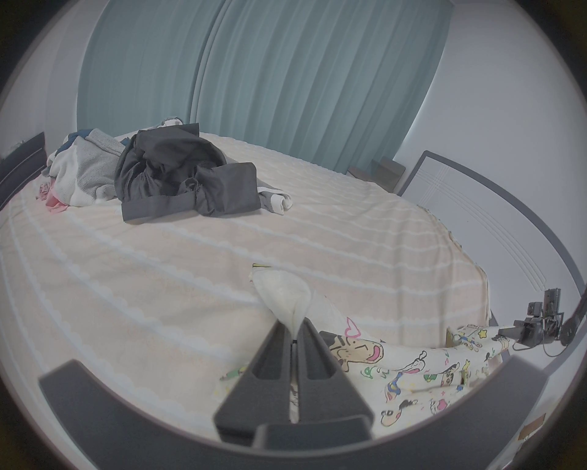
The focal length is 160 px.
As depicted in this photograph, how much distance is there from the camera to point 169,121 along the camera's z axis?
294 millimetres

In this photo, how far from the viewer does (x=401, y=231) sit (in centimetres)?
48.3

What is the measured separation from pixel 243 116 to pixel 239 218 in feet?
3.654

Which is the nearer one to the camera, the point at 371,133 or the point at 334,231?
the point at 334,231

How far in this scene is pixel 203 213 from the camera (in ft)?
0.949

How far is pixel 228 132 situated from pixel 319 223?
1162 millimetres

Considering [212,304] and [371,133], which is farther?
[371,133]

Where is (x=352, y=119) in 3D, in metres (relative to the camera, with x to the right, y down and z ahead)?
(0.473, -0.921, 1.052)

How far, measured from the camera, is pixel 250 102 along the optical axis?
36.49 inches

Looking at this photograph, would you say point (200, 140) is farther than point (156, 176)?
Yes

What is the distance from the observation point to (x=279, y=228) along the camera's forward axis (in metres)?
0.342

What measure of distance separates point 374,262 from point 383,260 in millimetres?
39

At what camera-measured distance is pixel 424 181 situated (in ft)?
2.907

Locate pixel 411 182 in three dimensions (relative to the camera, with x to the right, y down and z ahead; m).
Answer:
(0.907, -0.402, 1.009)

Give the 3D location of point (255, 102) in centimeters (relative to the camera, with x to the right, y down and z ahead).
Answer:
(-27.8, -97.0, 93.2)

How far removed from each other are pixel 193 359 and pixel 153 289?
103 millimetres

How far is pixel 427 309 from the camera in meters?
0.269

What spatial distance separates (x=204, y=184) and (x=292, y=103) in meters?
1.112

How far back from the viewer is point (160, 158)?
0.208 meters

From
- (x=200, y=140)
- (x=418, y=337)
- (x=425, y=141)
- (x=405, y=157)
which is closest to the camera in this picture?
(x=418, y=337)

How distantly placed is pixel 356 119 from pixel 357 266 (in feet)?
4.212

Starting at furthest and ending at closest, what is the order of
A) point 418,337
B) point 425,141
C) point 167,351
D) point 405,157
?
1. point 405,157
2. point 425,141
3. point 418,337
4. point 167,351

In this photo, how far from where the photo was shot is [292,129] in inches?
42.58
